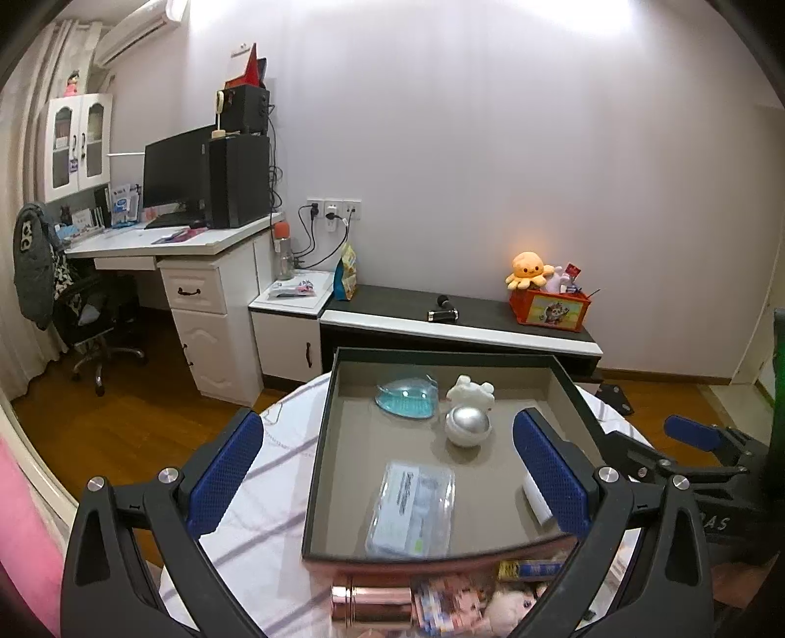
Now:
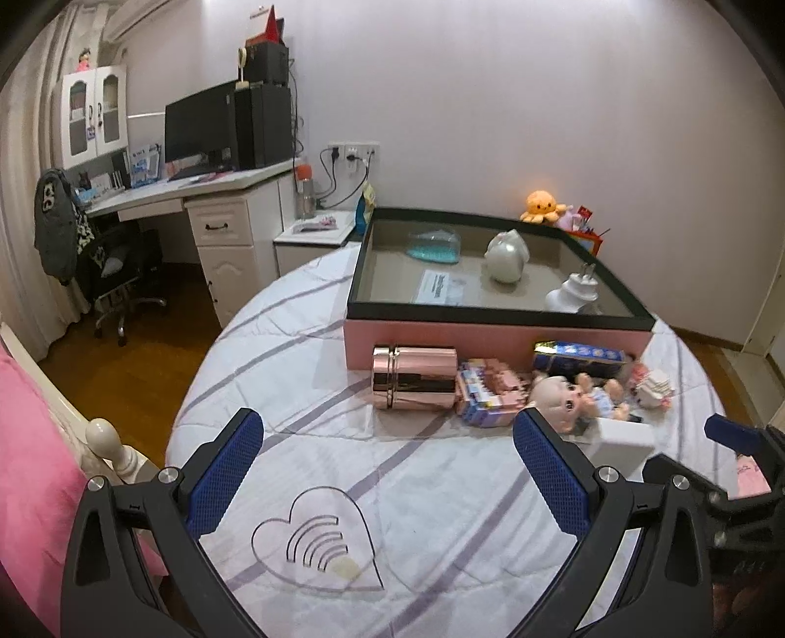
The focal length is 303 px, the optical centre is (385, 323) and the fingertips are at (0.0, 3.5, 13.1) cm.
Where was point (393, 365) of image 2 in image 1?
[351, 600]
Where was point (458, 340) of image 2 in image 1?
[418, 573]
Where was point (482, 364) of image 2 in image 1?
[442, 587]
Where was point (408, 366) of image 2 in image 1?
[366, 601]
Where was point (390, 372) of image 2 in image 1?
[347, 604]
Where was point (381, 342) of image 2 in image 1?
[339, 580]
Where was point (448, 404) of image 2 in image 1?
[403, 629]
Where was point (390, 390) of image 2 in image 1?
[348, 618]
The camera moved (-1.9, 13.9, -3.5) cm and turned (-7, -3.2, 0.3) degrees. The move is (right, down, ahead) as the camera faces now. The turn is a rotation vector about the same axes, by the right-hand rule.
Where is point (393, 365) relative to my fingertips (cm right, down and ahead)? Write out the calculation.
Same point in image 1: (351, 600)
Lens distortion: too large to triangulate
Depth by eye ≈ 17.9 cm
Right of the camera = (x − centre x) × depth / focal length = (393 − 385) × 17.9 / 303 = 0.5 cm
Down from the camera = (y − centre y) × depth / focal length = (365 − 323) × 17.9 / 303 = 2.5 cm
Offset = (right, down, depth) − fingertips = (0.5, 2.5, 17.9) − (0.0, 3.5, 13.1) = (0.5, -1.0, 4.8) cm
Between the fingers? no
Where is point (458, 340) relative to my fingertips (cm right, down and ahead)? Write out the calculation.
Same point in image 1: (418, 573)
Lens distortion: too large to triangulate
Depth by eye ≈ 20.7 cm
Right of the camera = (x − centre x) × depth / focal length = (458 − 385) × 20.7 / 303 = 5.0 cm
Down from the camera = (y − centre y) × depth / focal length = (340 − 323) × 20.7 / 303 = 1.2 cm
Offset = (right, down, depth) − fingertips = (5.0, 1.2, 20.7) − (0.0, 3.5, 13.1) = (5.0, -2.3, 7.6) cm
Between the fingers? no
